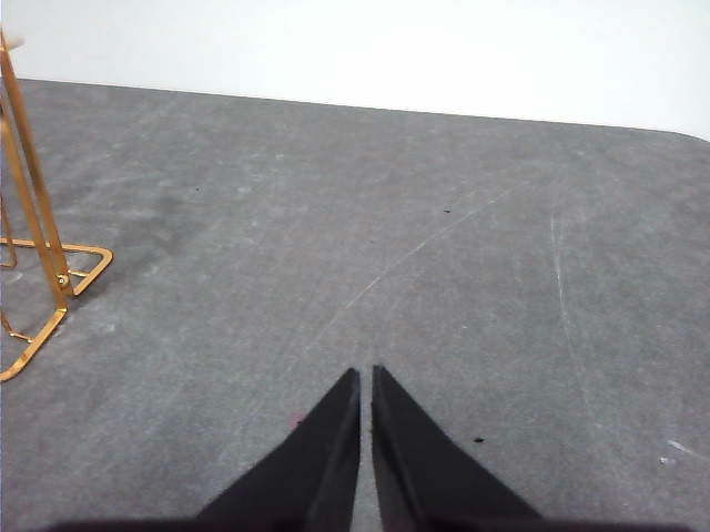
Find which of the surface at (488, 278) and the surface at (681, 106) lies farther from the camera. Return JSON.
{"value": "surface at (681, 106)"}
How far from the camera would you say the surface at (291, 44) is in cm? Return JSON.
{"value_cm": 65}
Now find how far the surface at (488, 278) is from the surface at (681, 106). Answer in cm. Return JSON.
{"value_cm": 50}
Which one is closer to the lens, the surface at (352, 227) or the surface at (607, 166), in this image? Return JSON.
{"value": "surface at (352, 227)"}
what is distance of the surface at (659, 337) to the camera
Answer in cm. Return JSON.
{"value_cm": 33}
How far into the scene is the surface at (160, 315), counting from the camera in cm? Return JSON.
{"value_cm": 31}
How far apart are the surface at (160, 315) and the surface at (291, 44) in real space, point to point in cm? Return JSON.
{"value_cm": 47}
